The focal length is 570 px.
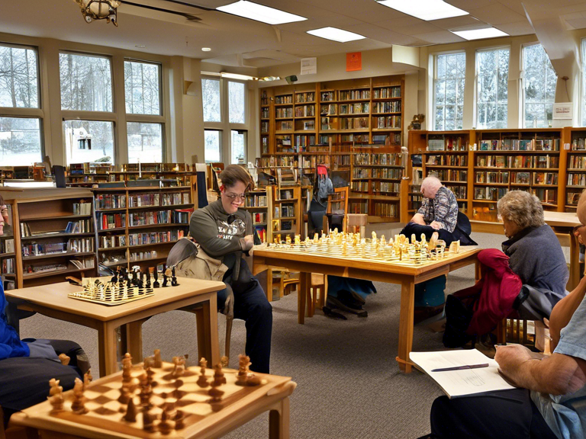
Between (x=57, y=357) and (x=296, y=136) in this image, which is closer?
(x=57, y=357)

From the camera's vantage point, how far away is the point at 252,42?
11.8 meters

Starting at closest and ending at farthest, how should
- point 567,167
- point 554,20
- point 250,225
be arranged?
point 250,225
point 554,20
point 567,167

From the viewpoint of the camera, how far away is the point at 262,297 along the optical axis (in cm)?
367

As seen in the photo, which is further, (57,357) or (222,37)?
(222,37)

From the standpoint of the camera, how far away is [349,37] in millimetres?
11861

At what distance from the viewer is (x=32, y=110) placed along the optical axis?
1219 cm

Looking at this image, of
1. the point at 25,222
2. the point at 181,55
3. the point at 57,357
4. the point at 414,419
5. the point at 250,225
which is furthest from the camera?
the point at 181,55

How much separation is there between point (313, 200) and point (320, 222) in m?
0.37

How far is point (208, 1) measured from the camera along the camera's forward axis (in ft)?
29.2

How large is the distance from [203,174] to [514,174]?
7.29 metres

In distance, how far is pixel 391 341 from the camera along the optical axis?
4411 millimetres

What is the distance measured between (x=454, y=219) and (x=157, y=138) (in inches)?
394

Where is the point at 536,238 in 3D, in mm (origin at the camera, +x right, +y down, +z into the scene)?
(1580, 122, 3684)

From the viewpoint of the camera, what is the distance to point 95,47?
12.8 metres

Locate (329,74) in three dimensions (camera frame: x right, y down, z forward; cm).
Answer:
(91, -365, 1424)

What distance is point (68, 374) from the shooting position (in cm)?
225

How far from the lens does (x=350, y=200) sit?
14182mm

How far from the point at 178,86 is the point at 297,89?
327 centimetres

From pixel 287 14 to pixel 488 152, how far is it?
17.9 ft

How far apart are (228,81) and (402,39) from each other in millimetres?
5794

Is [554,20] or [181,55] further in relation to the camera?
[181,55]

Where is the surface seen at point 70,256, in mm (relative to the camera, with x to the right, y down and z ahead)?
(-2732, 455, 6954)
